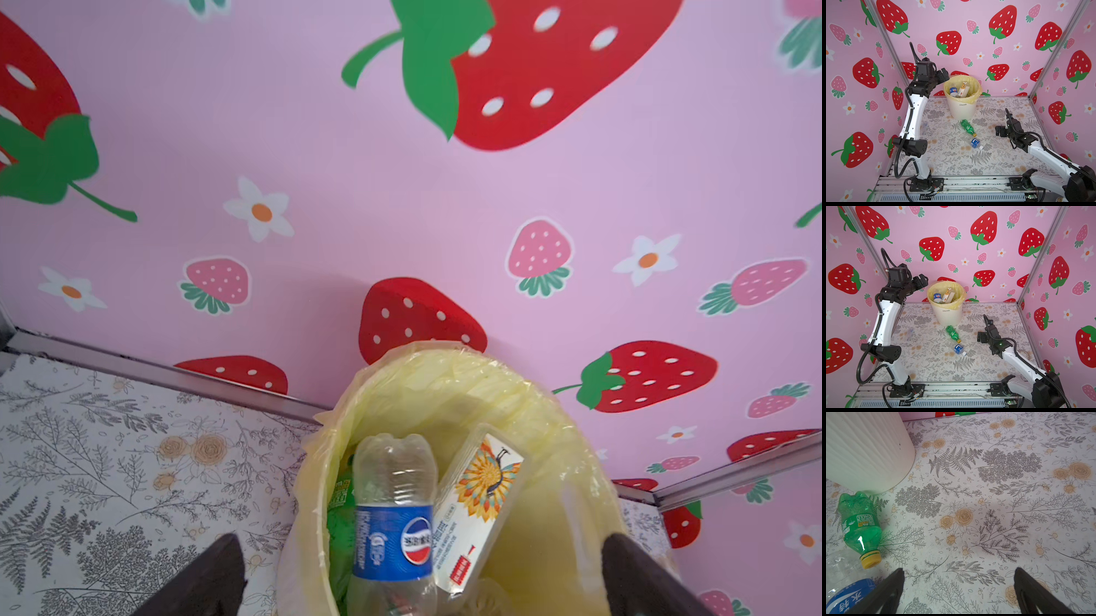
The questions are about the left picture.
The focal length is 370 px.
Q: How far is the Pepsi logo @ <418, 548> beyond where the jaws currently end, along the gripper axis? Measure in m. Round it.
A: 0.10 metres
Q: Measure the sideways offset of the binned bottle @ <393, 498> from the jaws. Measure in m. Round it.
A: left: 0.02 metres
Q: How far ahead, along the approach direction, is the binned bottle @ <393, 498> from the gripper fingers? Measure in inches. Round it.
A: 5 inches
